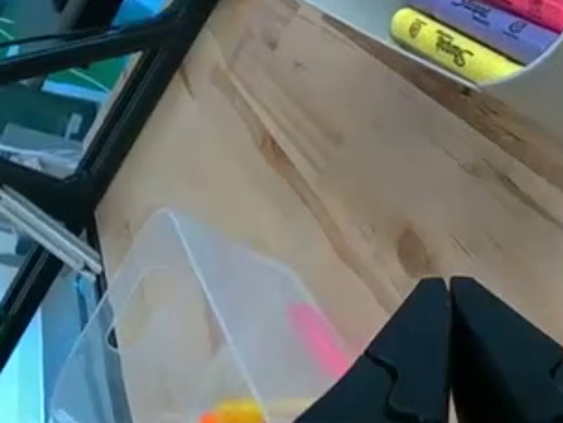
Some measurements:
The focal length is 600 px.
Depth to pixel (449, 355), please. about 7.5 centimeters
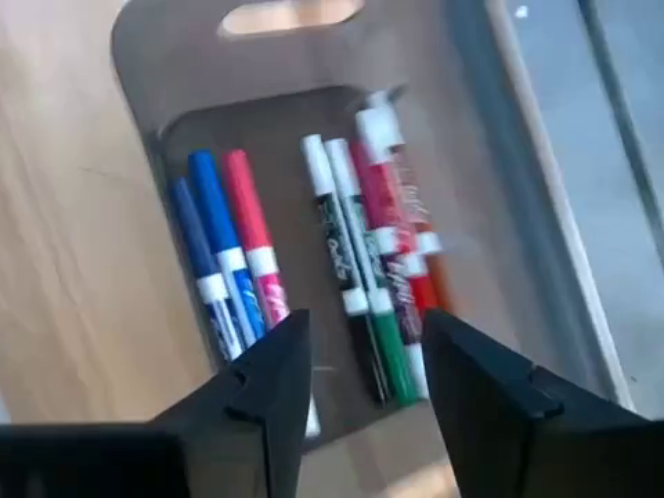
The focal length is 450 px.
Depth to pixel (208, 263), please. about 19.6 centimeters
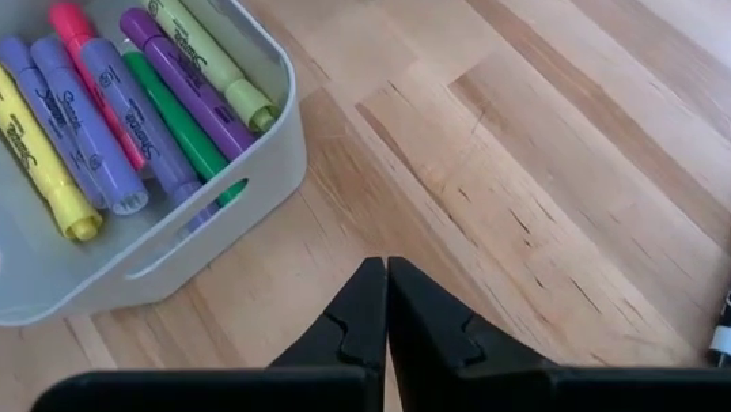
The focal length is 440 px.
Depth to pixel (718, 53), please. about 24.1 centimeters
